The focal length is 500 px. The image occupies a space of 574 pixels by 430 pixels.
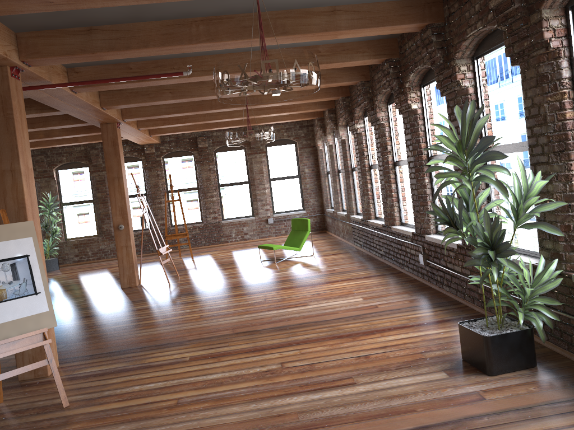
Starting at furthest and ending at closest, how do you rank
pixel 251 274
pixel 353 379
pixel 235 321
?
1. pixel 251 274
2. pixel 235 321
3. pixel 353 379

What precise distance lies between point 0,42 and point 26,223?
1651 millimetres

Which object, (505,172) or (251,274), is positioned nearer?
(505,172)

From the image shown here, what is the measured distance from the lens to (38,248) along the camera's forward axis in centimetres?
435

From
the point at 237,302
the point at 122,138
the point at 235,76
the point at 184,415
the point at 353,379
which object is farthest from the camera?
the point at 122,138

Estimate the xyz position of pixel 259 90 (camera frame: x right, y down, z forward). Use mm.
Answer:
(-230, -838, 4112)

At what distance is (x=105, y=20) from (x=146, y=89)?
3074mm

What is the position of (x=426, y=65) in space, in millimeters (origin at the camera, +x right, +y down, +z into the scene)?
(1655, -1496, 5876)

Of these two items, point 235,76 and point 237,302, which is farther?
point 237,302

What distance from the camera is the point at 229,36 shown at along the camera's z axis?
504cm

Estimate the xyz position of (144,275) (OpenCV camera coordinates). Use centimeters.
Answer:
(-301, 176, 1051)

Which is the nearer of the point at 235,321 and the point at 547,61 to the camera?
the point at 547,61

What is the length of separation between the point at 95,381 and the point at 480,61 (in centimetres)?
492

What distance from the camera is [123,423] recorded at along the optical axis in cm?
369

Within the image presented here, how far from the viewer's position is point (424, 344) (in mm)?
4581

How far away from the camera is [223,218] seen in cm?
1439

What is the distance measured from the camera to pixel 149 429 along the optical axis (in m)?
3.55

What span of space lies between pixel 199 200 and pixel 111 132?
534 centimetres

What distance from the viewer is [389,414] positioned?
11.0 ft

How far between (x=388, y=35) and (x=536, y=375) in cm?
451

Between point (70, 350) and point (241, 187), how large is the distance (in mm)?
9034

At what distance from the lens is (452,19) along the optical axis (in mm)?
5100

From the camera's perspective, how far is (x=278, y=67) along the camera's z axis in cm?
337
